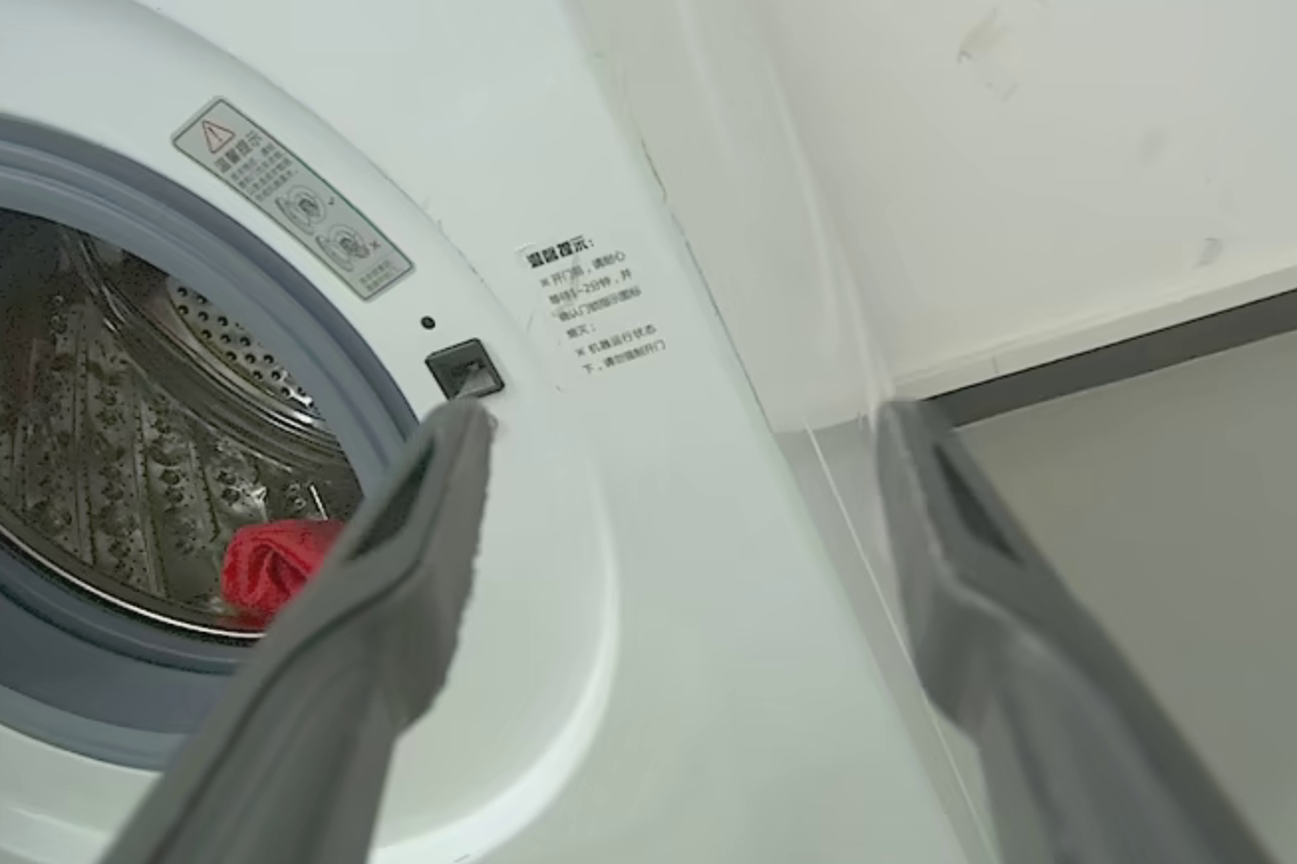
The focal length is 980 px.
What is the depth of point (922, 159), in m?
0.897
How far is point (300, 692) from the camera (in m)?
0.075
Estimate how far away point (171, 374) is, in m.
0.795
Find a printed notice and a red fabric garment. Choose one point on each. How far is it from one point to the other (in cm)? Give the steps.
Printed notice: pixel (588, 279), depth ≈ 31.2 cm
Red fabric garment: pixel (271, 557), depth ≈ 59.3 cm
Difference across the image ≈ 25.8 cm
Depth difference = 59.3 - 31.2 = 28.1 cm
Distance = √(difference across the image² + depth difference²) = √(25.8² + 28.1²) = 38.1 cm
